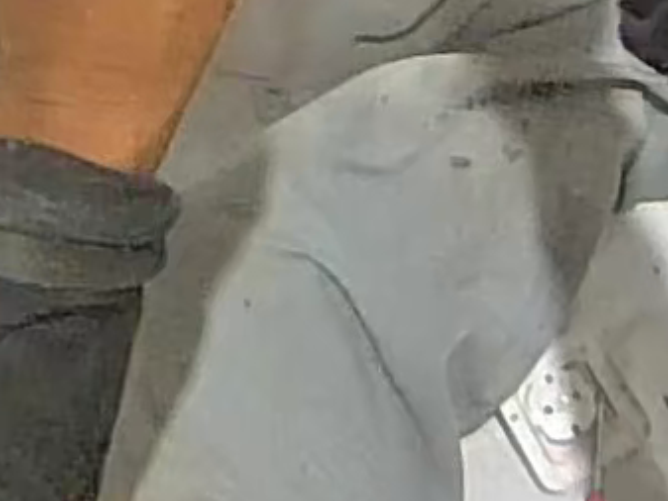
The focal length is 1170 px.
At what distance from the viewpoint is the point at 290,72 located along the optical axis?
2.215 ft

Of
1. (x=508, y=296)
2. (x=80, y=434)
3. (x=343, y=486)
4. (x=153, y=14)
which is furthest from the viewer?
(x=508, y=296)

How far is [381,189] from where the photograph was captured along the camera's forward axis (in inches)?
23.48

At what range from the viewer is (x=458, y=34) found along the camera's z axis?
26.92 inches

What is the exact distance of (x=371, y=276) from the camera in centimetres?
57.7

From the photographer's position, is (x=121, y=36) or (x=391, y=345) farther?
(x=391, y=345)

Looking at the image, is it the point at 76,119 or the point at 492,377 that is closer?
the point at 76,119

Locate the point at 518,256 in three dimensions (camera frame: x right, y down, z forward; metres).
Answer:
(0.100, 0.003, 0.634)

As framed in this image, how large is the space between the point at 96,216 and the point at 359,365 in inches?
10.50

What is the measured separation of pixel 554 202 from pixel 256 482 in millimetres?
232

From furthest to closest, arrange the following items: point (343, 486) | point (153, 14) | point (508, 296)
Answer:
1. point (508, 296)
2. point (343, 486)
3. point (153, 14)

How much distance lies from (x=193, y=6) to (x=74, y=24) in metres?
0.03

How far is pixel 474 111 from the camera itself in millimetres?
631

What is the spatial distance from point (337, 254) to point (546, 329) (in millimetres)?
166

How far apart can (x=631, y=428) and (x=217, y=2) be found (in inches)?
17.95

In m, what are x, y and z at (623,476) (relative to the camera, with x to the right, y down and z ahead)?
(0.171, 0.134, 0.686)

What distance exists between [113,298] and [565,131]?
366 millimetres

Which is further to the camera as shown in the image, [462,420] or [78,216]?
[462,420]

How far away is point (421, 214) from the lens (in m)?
0.60

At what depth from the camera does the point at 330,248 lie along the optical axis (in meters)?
0.56

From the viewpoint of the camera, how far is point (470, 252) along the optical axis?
616 mm

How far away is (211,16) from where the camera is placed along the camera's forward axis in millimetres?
326

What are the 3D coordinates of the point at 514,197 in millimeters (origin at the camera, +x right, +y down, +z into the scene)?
(98, -29, 632)
